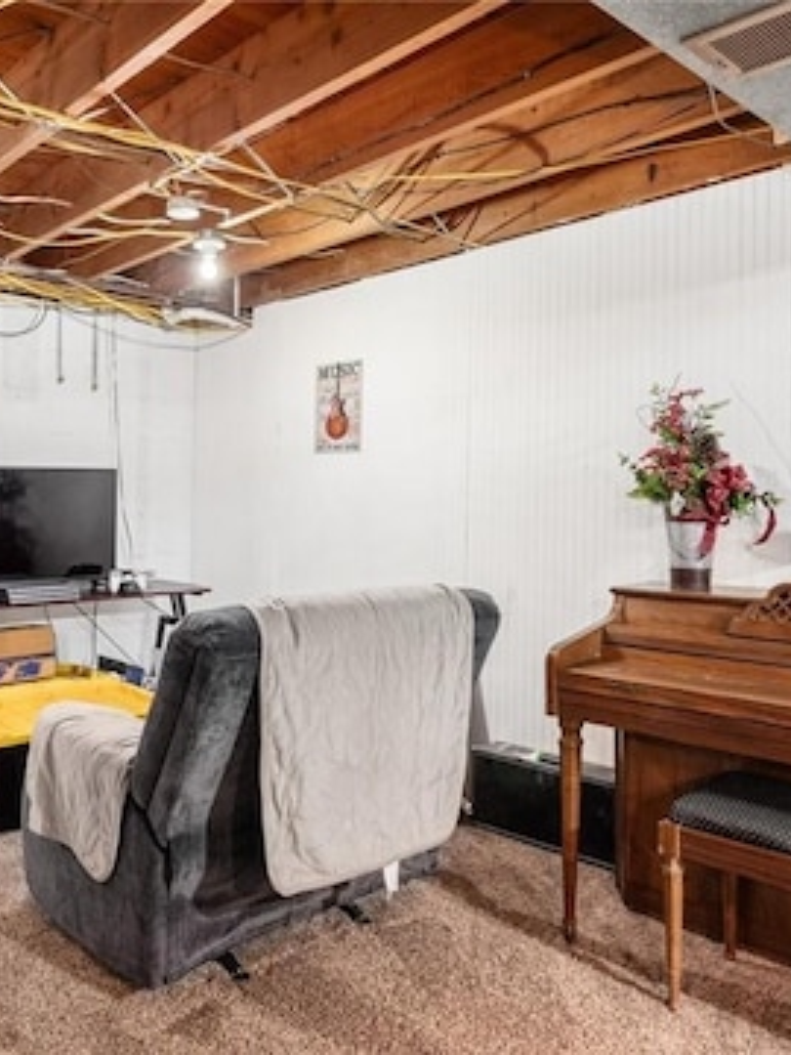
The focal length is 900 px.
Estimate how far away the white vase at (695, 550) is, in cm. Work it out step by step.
Edge pixels: (691, 519), (691, 592)
Physical size ≈ 22.1 cm
Apparent size = 592 − 519 = 73 px
Distance = focal length × physical size / apparent size = 900 × 22.1 / 73 = 272.5 cm
